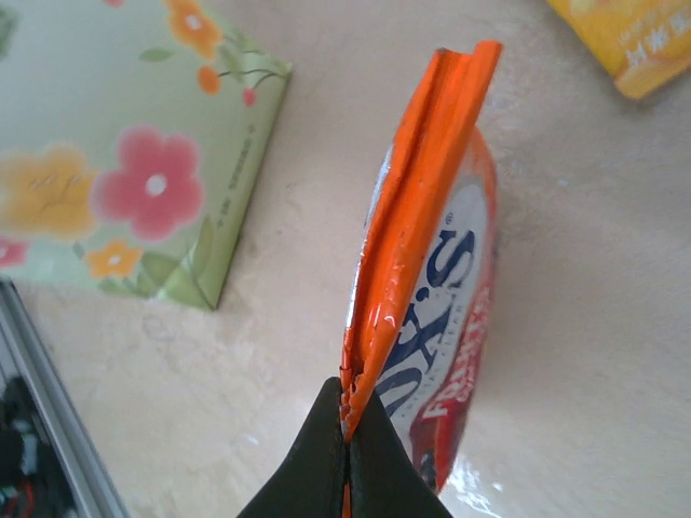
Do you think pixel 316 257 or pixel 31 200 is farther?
pixel 316 257

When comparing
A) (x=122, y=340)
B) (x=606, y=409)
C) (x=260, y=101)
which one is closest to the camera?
(x=606, y=409)

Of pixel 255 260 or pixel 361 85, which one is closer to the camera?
pixel 361 85

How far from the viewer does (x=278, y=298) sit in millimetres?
305

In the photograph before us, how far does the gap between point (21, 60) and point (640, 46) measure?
0.906 ft

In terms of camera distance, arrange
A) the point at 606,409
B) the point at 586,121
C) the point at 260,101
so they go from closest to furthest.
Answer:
the point at 606,409, the point at 586,121, the point at 260,101

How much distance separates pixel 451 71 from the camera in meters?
0.075

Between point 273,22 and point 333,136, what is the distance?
0.139 metres

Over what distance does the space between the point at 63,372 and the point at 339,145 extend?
0.397m

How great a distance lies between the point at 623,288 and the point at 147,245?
10.19 inches

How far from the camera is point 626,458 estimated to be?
0.181 meters

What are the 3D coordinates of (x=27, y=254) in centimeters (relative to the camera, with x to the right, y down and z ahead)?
(-16.4, -0.1, 21.9)

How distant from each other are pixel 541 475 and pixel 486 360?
0.056 metres

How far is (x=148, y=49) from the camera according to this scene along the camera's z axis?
231mm

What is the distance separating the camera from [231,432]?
0.308m

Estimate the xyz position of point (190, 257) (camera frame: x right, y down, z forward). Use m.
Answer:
(-0.104, 0.001, 0.291)

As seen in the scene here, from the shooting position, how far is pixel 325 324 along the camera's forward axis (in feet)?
0.913

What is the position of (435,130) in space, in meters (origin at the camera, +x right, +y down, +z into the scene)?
(0.016, -0.023, 0.076)

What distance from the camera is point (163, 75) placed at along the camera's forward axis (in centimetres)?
24.0

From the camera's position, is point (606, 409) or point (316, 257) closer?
point (606, 409)

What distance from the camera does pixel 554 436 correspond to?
197mm

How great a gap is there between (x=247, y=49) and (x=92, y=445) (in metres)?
0.388

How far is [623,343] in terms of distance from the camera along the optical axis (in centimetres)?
18.9
